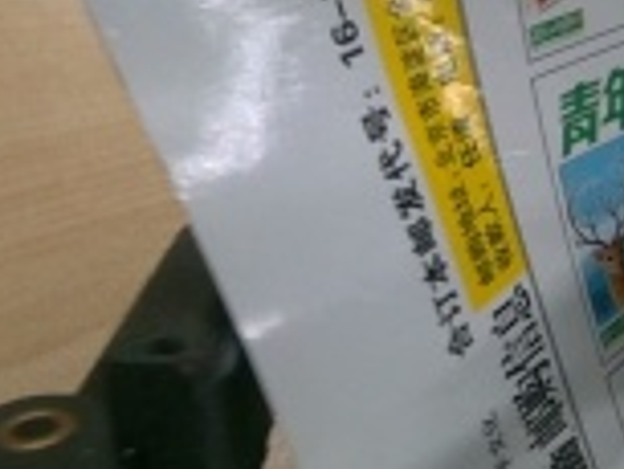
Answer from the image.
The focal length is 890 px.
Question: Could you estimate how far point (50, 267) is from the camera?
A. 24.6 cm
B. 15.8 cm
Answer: B

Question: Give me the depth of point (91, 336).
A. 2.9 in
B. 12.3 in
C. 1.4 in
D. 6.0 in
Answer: D

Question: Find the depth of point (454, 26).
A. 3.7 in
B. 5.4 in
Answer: A

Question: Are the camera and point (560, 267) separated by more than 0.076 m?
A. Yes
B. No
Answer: A

